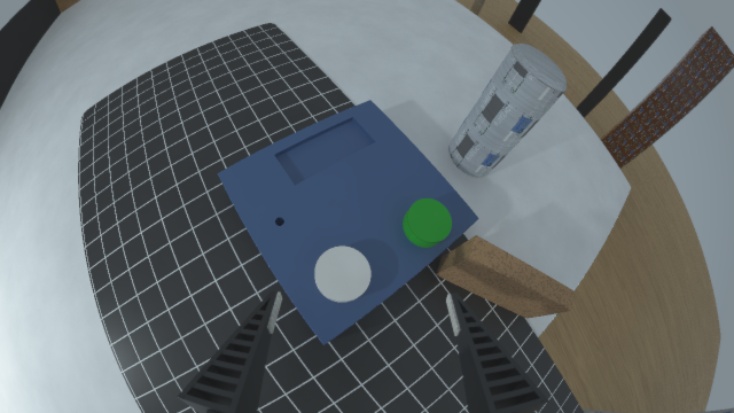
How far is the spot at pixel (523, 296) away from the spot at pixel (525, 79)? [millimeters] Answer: 157
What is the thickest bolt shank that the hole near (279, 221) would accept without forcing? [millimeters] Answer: 7
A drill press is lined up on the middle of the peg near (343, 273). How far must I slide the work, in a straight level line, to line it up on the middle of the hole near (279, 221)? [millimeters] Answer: 57
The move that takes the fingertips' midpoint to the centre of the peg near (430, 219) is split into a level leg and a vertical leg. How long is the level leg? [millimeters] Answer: 81
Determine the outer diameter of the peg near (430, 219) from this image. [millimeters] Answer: 34
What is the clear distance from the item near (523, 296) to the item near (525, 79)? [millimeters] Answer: 92
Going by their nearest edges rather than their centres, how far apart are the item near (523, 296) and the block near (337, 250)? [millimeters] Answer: 4
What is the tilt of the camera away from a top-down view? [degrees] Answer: 27
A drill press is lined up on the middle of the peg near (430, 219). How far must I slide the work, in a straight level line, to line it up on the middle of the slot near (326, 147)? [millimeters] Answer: 100
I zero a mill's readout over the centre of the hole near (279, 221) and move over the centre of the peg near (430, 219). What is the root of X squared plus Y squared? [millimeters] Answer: 106
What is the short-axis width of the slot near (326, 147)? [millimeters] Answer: 34
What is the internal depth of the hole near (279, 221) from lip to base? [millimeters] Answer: 11
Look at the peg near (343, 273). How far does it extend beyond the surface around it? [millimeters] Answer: 9
